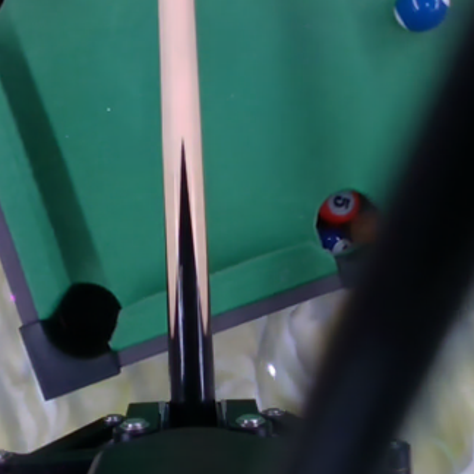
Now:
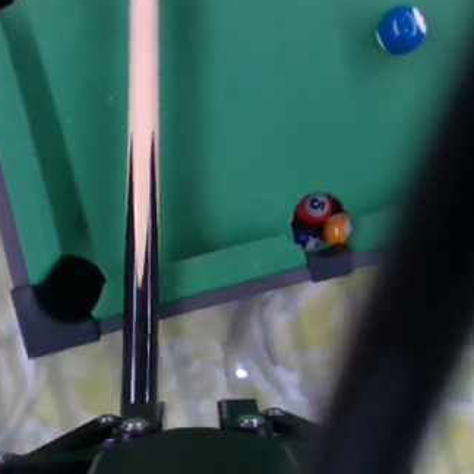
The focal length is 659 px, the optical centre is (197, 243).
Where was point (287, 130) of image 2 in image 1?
[304, 125]
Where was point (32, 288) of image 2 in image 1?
[42, 323]
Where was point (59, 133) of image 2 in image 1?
[57, 151]
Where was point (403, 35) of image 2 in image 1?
[424, 10]
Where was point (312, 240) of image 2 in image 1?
[340, 242]
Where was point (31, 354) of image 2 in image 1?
[47, 396]
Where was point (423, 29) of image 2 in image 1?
[446, 1]
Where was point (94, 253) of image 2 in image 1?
[107, 278]
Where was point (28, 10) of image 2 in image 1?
[13, 21]
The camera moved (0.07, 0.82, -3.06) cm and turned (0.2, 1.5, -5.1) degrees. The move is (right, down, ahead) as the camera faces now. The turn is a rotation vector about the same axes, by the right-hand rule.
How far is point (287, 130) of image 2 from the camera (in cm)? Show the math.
In image 1: (304, 125)
Lens distortion: small
With the camera's turn undone = (304, 125) rotated by (-0.2, -1.5, 5.1) degrees = (296, 137)
Shift in x = 296 - 287 = 9 px, too small to triangulate
Depth ≈ 37.7 cm
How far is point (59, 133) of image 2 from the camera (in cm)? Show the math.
In image 1: (57, 151)
Lens distortion: small
With the camera's turn undone = (57, 151) rotated by (-0.2, -1.5, 5.1) degrees = (48, 140)
Shift in x = 48 - 59 = -11 px
Pixels from centre = 48 - 197 = -149 px
Depth = (focal length * move right - pixels from centre * move ahead) / shift = (659 * 0.07 - (-149) * (-3.06)) / (-11) = (46.13 - 455.94) / (-11) = -409.81 / (-11) = 37.3 cm
